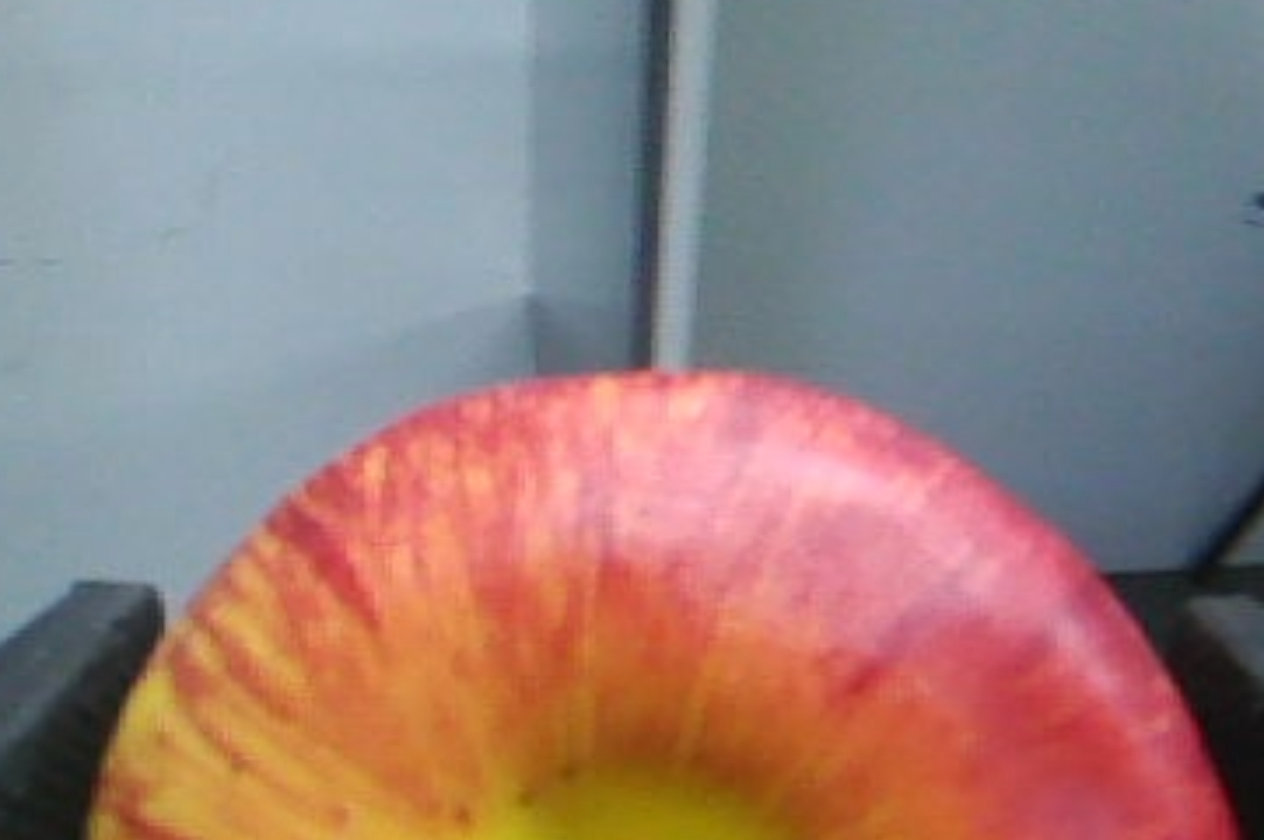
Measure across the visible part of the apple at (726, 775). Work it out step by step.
Real span ~ 6.1 cm
Endpoints: (103, 775), (1213, 775)
Span in pixels = 1213 - 103 = 1110 px
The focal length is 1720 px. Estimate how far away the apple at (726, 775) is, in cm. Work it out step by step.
Depth = focal length * real span / span in pixels = 1720 * 6.1 / 1110 = 9.5 cm
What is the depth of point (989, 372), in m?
1.427
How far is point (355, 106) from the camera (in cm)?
229.5
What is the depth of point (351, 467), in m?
0.106
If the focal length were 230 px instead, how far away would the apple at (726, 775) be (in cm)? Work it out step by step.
Depth = focal length * real span / span in pixels = 230 * 6.1 / 1110 = 1.3 cm
